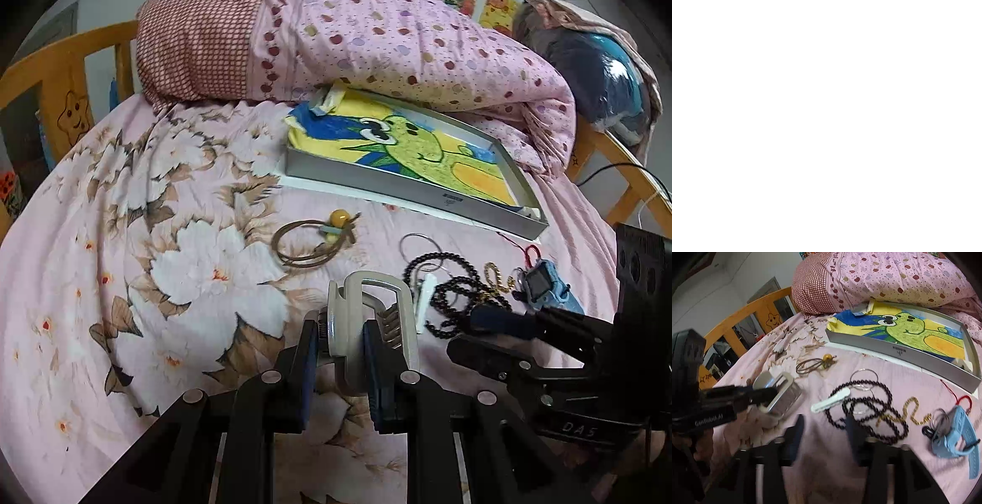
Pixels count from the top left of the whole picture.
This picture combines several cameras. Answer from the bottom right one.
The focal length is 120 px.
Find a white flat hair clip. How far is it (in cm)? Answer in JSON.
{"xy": [831, 400], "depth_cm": 16.1}
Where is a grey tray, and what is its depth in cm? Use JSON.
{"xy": [885, 349], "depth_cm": 18.0}
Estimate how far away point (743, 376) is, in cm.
30.0
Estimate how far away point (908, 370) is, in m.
0.153
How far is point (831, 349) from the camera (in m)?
0.260
